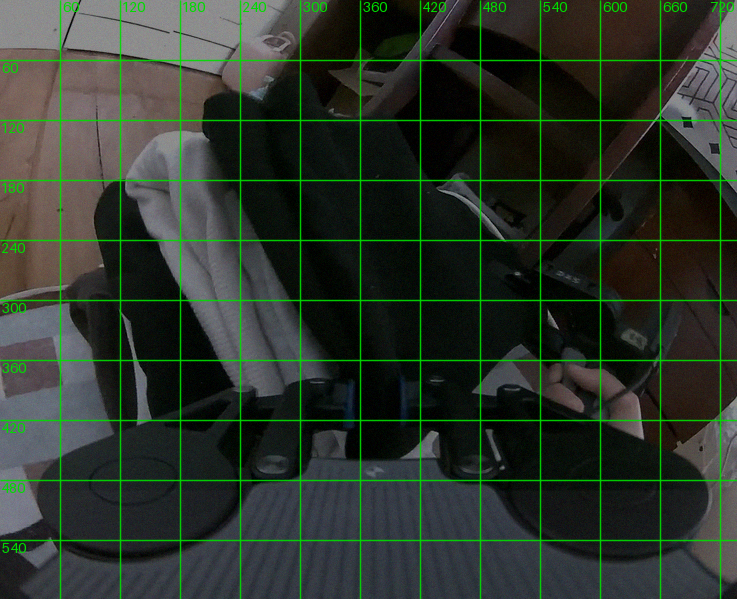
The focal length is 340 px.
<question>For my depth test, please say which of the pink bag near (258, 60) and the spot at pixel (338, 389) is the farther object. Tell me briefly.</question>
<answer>Looks like the pink bag near (258, 60).</answer>
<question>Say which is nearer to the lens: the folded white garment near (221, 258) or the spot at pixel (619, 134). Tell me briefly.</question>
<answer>The folded white garment near (221, 258), I think.</answer>
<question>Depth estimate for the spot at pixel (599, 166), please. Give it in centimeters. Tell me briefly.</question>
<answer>The spot at pixel (599, 166) sits about 32.4 centimetres away.</answer>
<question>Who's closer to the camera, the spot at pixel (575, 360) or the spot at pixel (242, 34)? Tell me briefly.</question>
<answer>The nearer one is the spot at pixel (575, 360).</answer>
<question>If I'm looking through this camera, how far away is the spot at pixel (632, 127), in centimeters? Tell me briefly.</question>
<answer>I'd say 28.8 centimetres.</answer>
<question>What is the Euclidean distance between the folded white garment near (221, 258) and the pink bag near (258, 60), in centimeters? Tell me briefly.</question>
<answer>I'd say 106.3 centimetres.</answer>
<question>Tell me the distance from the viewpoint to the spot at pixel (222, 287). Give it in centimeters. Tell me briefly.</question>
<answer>Looks like 13.2 centimetres.</answer>
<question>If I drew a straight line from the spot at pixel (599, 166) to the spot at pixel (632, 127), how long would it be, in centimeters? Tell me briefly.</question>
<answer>~7.1 centimetres</answer>
